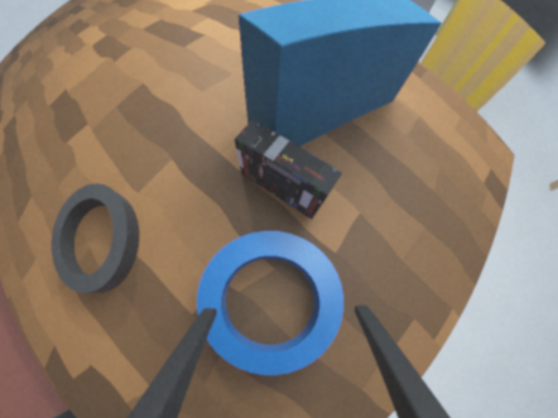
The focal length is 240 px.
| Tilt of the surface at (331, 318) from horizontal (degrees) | 0° |
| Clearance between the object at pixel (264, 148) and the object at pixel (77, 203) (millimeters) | 112 mm |
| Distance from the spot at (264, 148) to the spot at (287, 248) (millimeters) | 77 mm |
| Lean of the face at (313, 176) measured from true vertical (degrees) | 89° |
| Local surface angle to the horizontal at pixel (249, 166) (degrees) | 90° |
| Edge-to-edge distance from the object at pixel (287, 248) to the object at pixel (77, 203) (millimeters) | 76 mm |
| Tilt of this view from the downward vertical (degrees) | 18° |
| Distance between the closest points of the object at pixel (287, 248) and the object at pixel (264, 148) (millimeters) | 25 mm |
